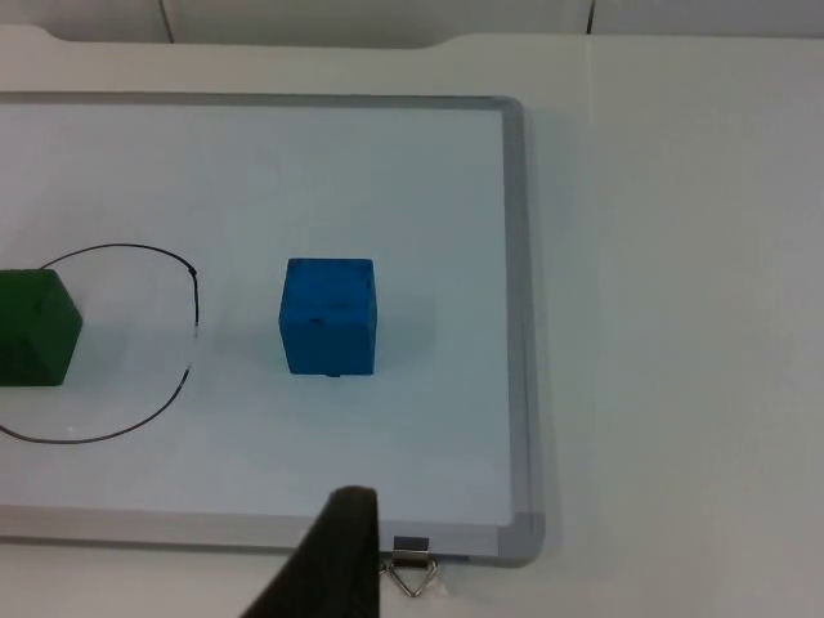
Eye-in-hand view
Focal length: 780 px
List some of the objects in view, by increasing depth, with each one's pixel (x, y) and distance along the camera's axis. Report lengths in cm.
1. blue cube: [328, 309], 42.5 cm
2. green cube: [40, 323], 43.9 cm
3. whiteboard: [237, 188], 57.8 cm

